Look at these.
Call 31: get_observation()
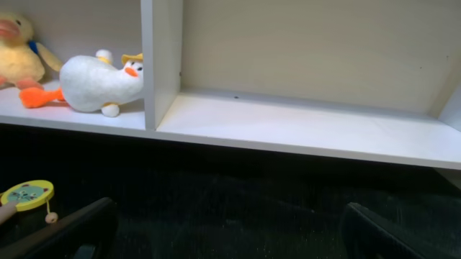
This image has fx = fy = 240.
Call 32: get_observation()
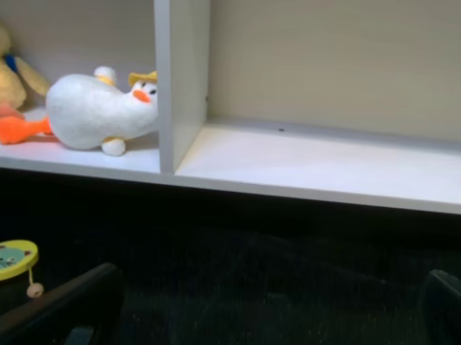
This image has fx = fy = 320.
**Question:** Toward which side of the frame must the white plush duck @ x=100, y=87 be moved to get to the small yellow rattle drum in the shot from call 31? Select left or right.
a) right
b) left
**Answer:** b

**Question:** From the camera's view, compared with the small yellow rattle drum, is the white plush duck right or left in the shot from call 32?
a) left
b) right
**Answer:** b

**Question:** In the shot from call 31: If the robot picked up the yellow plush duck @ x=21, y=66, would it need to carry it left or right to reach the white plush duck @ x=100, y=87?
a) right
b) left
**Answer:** a

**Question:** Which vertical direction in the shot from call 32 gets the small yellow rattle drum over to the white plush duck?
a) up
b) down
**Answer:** a

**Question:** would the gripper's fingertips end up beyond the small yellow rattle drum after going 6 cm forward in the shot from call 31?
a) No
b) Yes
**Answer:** a

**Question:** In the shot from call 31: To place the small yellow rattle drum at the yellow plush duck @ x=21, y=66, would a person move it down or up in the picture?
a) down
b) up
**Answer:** b

